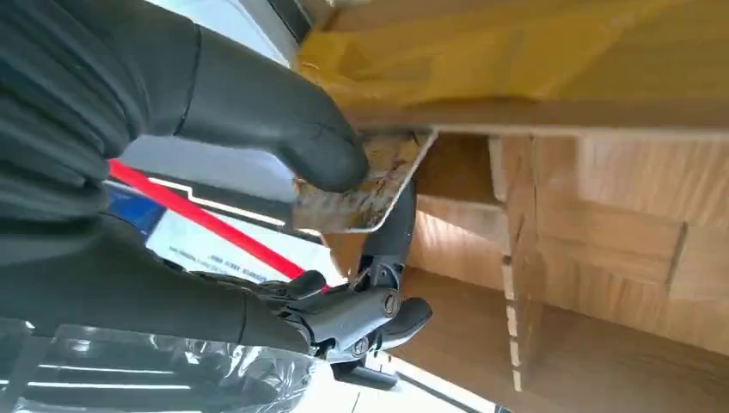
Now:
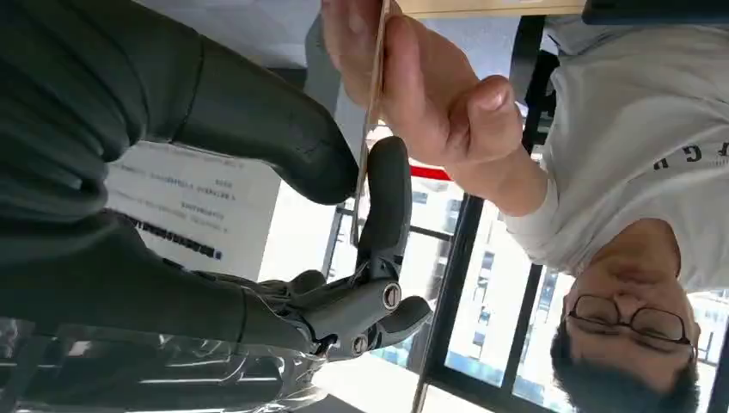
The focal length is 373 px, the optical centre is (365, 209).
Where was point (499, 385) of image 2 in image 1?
out of view
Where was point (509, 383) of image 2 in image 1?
out of view
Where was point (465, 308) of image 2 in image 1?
out of view
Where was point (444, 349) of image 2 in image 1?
out of view
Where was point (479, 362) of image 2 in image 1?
out of view
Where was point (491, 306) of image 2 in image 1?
out of view
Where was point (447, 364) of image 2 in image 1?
out of view
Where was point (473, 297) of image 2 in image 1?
out of view
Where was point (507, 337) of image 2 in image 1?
out of view
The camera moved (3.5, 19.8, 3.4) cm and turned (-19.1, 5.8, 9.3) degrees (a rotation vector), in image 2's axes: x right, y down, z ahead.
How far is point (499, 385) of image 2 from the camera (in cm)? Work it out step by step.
In image 1: out of view, so can't triangulate
Depth ≈ 251.3 cm
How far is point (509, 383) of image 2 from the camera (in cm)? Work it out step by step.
In image 1: out of view, so can't triangulate
Depth ≈ 249.5 cm
